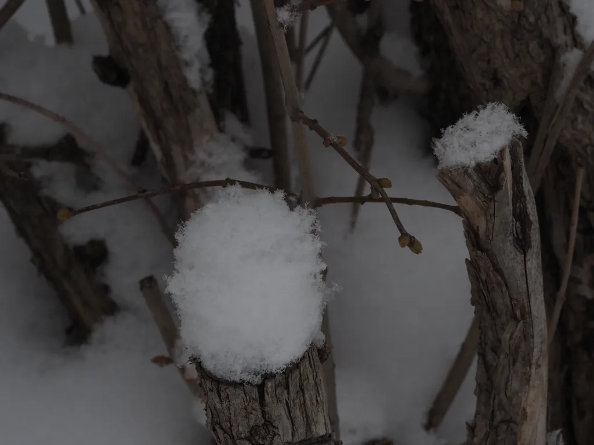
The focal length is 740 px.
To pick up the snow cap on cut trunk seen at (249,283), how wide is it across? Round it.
5 centimeters.
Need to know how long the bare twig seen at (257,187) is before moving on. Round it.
15 centimeters.
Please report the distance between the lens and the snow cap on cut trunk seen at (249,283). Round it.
25 centimeters.
